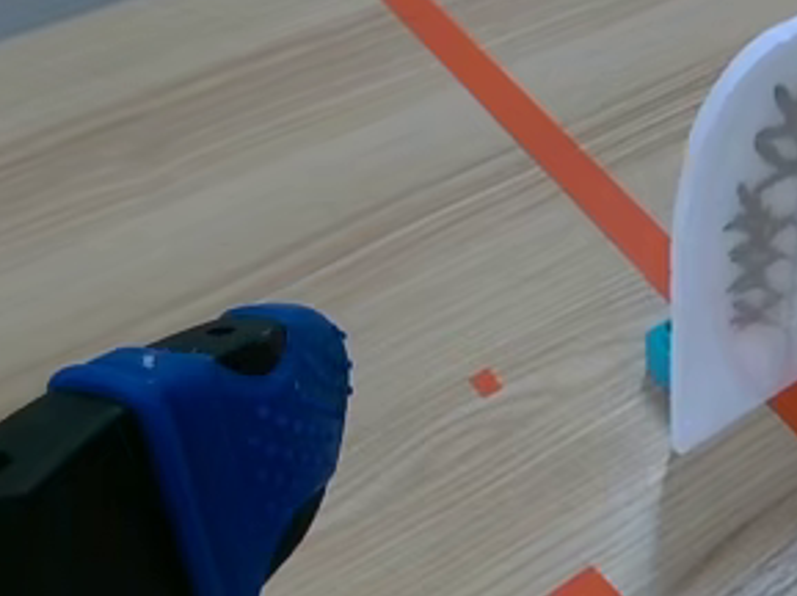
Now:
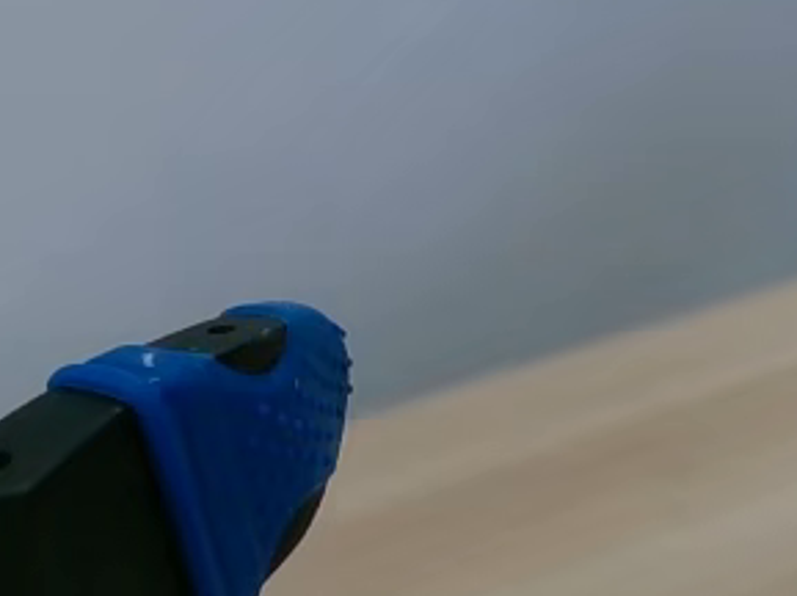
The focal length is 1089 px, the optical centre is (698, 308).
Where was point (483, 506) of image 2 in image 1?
out of view
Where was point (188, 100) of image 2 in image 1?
out of view
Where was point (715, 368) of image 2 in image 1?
[210, 39]
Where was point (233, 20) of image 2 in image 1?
out of view
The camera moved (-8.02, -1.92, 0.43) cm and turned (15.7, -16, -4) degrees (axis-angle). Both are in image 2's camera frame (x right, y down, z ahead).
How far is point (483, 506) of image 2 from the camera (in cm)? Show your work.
Same point in image 1: out of view, so can't triangulate
Depth by eye ≈ 48.2 cm
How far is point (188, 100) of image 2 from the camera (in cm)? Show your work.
Same point in image 1: out of view, so can't triangulate
Depth by eye ≈ 80.5 cm
